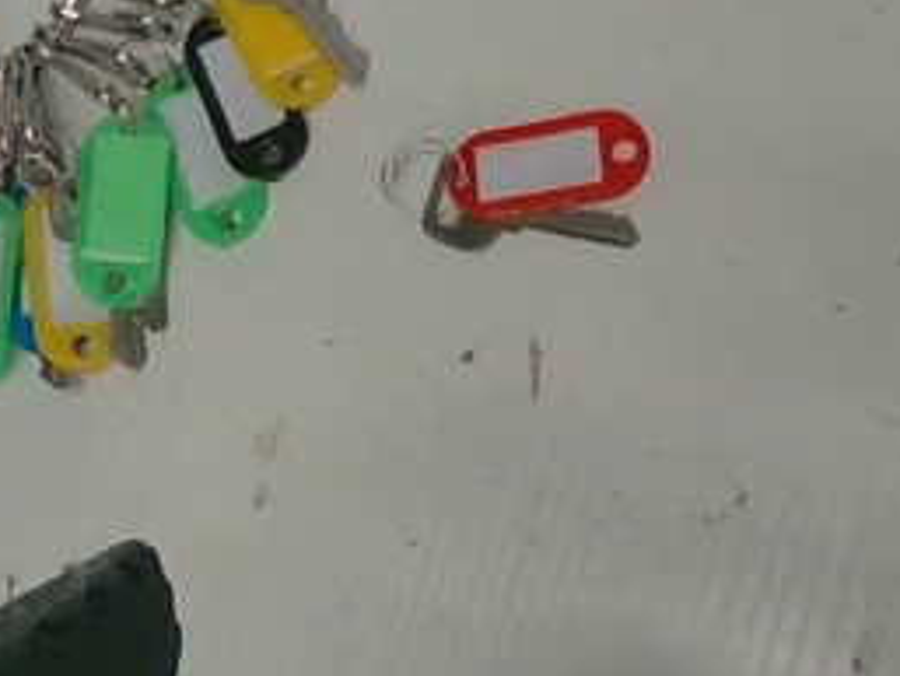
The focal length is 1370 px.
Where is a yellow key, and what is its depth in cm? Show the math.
Pixel: (68, 320)
Edges: (38, 194), (83, 375)
Apparent size = √((83 - 38)² + (375 - 194)²) = 187 px
Actual size ≈ 4.9 cm
Depth = focal length × actual size / apparent size = 1370 × 4.9 / 187 = 35.9 cm
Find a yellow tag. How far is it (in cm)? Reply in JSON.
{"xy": [285, 64], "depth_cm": 33.6}
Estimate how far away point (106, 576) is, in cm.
13.0
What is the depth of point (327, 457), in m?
0.323
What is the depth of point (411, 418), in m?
0.320
